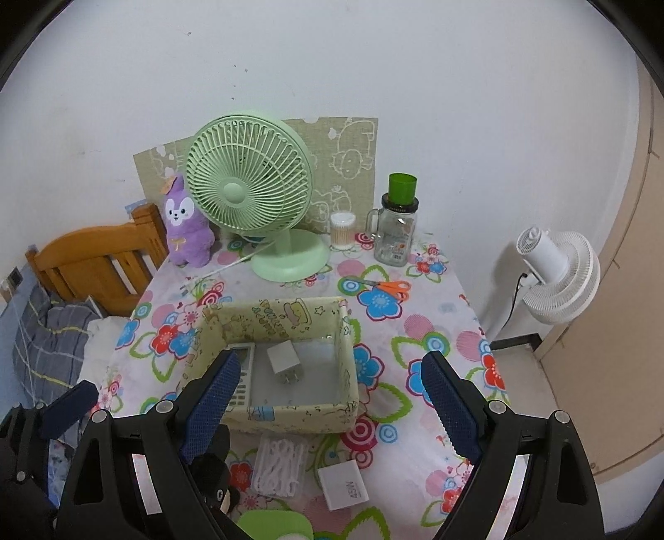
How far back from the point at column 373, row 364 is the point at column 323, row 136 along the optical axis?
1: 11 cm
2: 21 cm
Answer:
1
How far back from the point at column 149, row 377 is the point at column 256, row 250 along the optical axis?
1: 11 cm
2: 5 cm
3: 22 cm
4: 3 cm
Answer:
3
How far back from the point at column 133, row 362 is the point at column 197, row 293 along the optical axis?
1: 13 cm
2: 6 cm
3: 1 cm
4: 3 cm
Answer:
1
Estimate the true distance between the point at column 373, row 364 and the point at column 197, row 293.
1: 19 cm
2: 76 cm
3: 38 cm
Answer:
3
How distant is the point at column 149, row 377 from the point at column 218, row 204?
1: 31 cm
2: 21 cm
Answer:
1
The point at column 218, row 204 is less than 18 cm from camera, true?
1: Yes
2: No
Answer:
2
